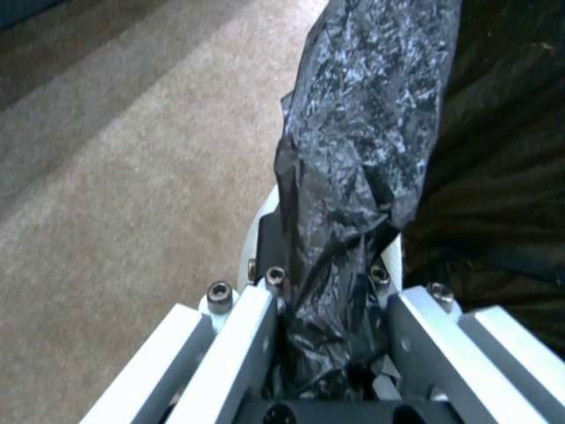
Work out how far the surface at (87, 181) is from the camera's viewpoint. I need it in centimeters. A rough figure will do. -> 46 cm.
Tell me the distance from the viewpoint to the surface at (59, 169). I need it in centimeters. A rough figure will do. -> 45 cm.
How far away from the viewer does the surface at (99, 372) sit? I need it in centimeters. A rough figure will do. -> 36 cm.
